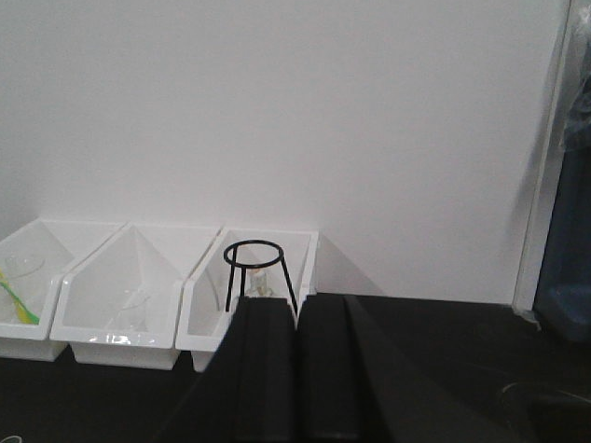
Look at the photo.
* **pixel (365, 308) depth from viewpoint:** 28.7 in.
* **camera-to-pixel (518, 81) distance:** 24.4 in.
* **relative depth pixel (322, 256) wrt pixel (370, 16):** 5.6 in.
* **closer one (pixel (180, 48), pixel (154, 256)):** Pixel (180, 48).
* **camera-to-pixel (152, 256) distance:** 30.2 in.
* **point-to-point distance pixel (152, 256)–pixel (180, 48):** 13.2 in.
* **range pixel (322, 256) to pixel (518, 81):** 14.9 in.
